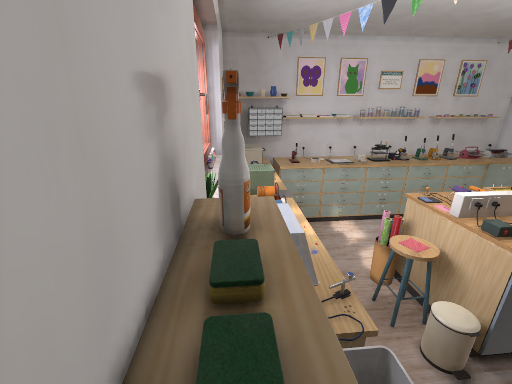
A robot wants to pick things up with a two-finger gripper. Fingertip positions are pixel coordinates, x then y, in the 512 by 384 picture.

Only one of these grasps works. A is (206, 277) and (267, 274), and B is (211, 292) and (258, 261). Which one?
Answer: A

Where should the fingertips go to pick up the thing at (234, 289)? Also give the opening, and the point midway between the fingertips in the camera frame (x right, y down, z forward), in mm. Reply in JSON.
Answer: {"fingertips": [[204, 275], [269, 271]], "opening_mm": 87, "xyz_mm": [-26, 110, 332]}

